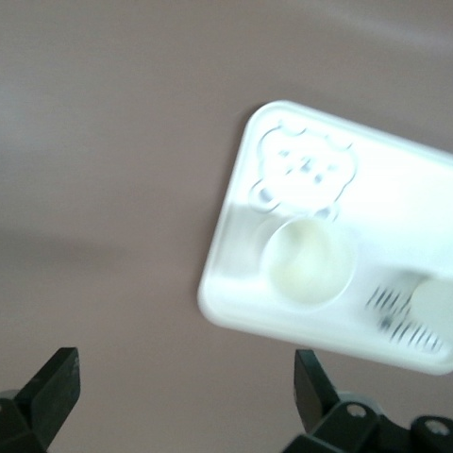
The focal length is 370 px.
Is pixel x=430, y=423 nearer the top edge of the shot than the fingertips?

No

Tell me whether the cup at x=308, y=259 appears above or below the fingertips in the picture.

Above

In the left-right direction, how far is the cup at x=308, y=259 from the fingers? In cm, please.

Right: 10.8 cm

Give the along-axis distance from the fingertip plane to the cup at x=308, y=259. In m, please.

0.203 m

